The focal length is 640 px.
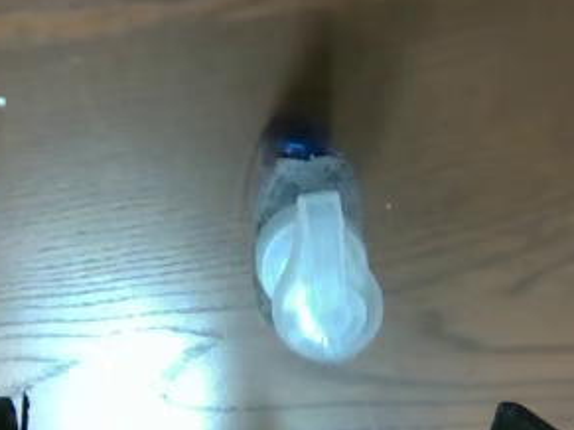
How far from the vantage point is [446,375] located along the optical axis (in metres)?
0.401

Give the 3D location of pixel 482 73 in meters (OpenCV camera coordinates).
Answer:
(0.105, -0.077, 0.353)

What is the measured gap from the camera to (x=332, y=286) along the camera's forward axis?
19.8 cm

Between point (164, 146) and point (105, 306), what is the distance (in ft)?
0.333

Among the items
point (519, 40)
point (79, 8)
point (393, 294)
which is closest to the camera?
point (79, 8)

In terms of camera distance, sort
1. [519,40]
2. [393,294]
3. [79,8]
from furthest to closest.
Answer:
[393,294], [519,40], [79,8]

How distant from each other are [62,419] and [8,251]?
112mm

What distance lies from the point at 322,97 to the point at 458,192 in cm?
9.5

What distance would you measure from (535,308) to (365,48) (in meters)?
0.188

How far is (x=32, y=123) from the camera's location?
0.339 metres

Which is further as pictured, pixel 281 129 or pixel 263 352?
pixel 263 352

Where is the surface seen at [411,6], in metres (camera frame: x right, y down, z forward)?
(0.065, -0.110, 0.340)

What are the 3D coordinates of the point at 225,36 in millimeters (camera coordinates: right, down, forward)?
(-33, -94, 336)

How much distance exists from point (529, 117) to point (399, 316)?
136 millimetres

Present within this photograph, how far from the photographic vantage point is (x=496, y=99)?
35.8 centimetres

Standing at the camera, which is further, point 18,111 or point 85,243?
point 85,243

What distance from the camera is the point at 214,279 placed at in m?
0.371

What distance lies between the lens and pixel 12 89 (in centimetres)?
33.3

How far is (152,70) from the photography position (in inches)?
13.27

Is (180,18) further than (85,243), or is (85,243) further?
(85,243)

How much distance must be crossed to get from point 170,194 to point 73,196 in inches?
2.12

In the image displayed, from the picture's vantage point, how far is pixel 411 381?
0.400m

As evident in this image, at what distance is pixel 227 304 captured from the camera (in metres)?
0.376
